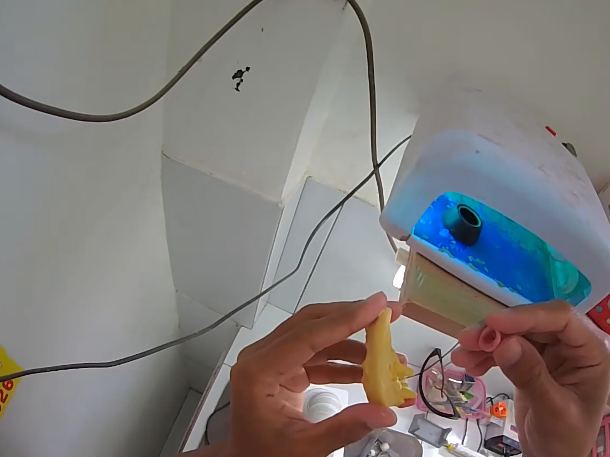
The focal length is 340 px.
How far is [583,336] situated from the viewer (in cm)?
12.4

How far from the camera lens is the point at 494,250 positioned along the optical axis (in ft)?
0.837

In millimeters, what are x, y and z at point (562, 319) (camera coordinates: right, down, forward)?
(125, 40, 127)

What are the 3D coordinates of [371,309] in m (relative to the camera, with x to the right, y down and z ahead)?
(0.033, 0.040, 0.164)

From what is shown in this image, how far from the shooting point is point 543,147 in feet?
0.746

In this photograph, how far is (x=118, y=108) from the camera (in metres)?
0.394

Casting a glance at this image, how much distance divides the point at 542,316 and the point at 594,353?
4.5 cm

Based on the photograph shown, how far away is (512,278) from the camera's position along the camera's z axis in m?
0.236

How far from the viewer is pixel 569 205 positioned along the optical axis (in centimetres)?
17.4

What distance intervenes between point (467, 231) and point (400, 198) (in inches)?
2.73

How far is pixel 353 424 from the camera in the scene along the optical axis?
0.146 meters

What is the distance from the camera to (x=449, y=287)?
0.228m

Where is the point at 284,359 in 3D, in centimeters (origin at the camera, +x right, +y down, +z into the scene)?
(-1.1, 6.6, 16.4)

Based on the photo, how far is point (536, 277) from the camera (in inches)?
9.75
